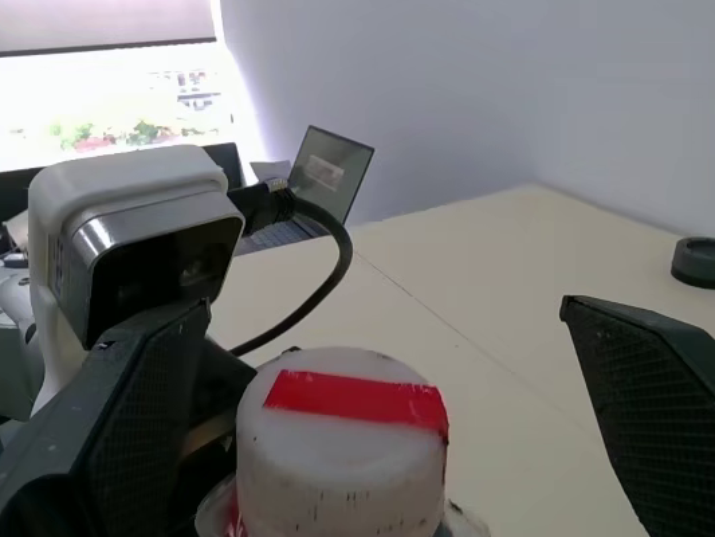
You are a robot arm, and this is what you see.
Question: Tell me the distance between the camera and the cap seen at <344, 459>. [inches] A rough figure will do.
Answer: 3 in

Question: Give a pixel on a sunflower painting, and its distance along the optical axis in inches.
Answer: This image doesn't seem to have a sunflower painting in it.

